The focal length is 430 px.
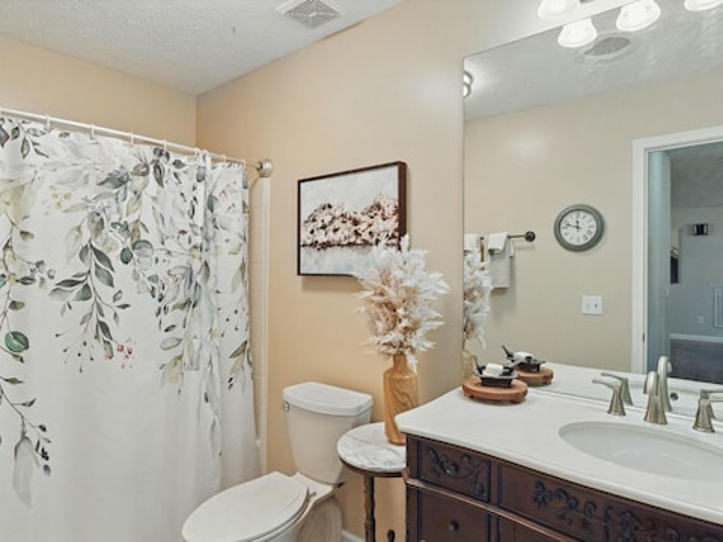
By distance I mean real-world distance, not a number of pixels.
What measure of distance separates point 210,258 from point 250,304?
1.25ft

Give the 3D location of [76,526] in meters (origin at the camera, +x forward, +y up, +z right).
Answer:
(1.78, -1.02, -1.14)

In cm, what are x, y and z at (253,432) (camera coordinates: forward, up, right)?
(229, -85, -56)

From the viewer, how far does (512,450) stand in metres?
0.99

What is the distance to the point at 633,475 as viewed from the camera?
862 mm

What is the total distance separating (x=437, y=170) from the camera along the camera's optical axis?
64.9 inches

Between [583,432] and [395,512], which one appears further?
[395,512]

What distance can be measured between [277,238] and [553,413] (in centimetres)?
155

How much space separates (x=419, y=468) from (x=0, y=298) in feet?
5.27

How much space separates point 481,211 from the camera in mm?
1551

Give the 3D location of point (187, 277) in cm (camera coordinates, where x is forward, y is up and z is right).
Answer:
(206, -3, -81)

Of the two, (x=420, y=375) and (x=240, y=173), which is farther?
(x=240, y=173)

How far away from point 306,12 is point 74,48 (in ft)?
4.11

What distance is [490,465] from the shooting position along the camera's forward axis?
1028 mm

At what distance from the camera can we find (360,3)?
175cm

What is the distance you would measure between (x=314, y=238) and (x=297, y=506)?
1.11 metres

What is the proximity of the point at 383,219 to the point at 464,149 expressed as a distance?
1.38 feet

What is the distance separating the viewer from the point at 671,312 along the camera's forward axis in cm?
121

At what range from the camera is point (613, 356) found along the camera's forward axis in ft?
4.31

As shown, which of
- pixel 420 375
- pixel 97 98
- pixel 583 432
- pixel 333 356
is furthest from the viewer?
pixel 97 98

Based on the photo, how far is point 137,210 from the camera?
193cm

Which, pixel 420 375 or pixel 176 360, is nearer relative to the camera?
pixel 420 375

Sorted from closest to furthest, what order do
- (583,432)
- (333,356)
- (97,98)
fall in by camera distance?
(583,432) < (333,356) < (97,98)
